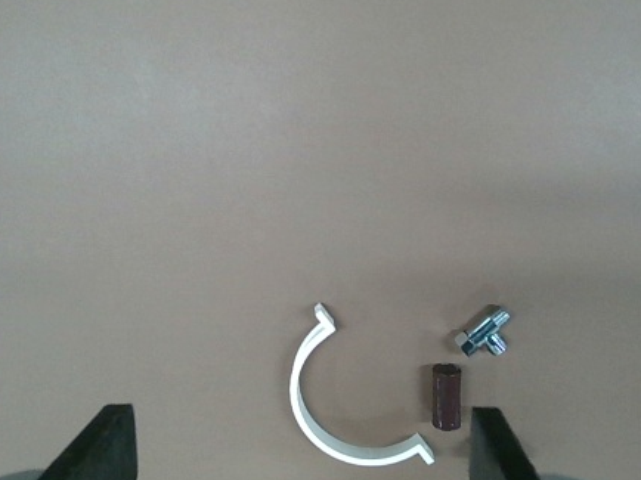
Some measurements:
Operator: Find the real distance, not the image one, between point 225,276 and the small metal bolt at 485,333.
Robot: 267 millimeters
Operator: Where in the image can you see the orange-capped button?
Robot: Can't see any orange-capped button
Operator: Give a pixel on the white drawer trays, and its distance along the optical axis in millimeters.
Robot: No white drawer trays visible
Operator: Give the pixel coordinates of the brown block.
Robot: 448,396
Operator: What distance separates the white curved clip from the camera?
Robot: 596 millimeters
